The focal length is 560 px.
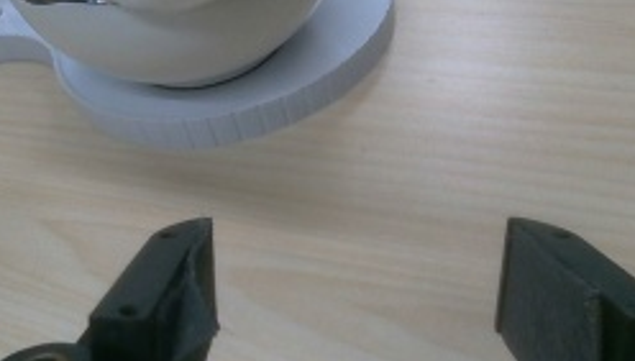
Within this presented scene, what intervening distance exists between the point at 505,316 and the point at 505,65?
0.522ft

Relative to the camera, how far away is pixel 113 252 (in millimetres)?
205

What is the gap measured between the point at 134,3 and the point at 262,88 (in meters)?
0.071

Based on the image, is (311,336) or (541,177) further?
(541,177)

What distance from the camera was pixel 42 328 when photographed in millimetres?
187

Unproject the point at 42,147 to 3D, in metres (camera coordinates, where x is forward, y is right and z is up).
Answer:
(0.252, -0.126, 0.015)

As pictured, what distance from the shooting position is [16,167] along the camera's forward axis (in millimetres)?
245

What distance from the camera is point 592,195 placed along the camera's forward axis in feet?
0.625

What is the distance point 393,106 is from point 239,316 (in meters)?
0.109

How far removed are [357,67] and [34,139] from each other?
0.151 meters

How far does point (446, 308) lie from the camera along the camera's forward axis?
170 millimetres

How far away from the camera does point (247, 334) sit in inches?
6.86

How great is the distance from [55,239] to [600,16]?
25.1cm

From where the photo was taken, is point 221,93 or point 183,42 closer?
point 183,42

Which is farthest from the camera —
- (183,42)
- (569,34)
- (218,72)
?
(569,34)

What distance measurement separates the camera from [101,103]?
0.243 m

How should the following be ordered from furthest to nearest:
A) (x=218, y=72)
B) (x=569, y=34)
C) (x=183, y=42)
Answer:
(x=569, y=34) > (x=218, y=72) > (x=183, y=42)

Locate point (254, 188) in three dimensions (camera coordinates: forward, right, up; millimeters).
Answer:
(216, -24, -3)

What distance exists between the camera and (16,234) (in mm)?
218

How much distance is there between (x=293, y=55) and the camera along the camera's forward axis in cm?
24.2

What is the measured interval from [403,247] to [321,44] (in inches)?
4.01

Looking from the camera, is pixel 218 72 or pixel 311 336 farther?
pixel 218 72

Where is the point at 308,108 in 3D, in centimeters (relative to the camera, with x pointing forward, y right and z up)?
(23.5, -0.4, 3.0)
